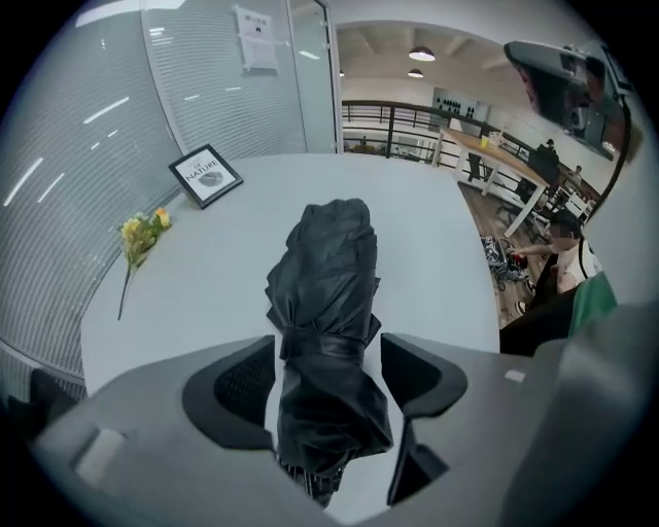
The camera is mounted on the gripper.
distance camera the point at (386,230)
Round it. 24 centimetres
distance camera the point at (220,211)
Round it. 34 centimetres
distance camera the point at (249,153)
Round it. 82 centimetres
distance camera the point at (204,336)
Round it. 16 centimetres
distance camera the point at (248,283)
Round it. 21 centimetres
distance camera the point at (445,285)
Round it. 17 centimetres
